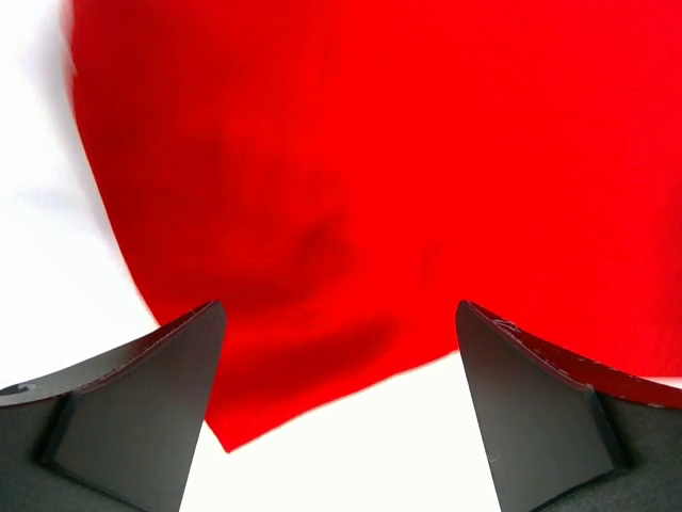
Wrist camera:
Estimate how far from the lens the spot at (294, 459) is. 21.4 centimetres
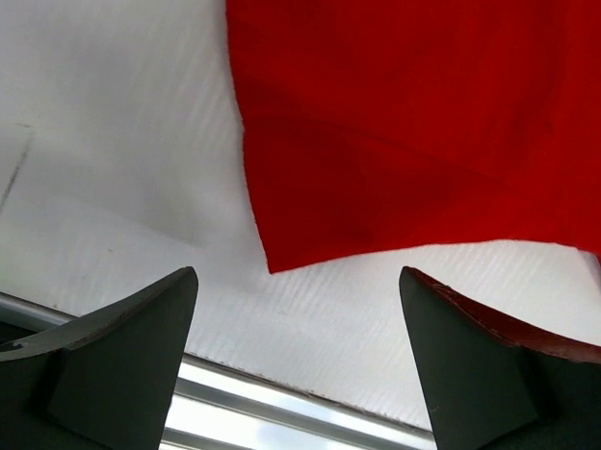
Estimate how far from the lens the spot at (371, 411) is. 21.0 centimetres
